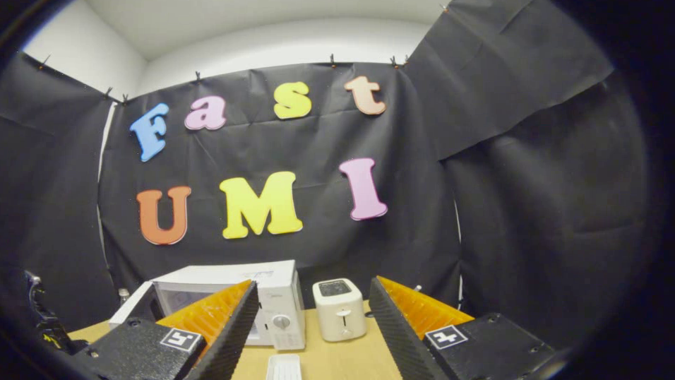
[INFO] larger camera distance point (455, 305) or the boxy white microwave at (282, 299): point (455, 305)
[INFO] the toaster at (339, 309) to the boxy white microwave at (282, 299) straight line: 0.16 metres
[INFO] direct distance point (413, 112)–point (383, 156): 0.36 metres
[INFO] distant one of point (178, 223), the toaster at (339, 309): point (178, 223)
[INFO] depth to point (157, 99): 0.90 metres
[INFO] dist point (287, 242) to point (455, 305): 0.95 metres
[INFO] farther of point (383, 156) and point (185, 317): point (383, 156)
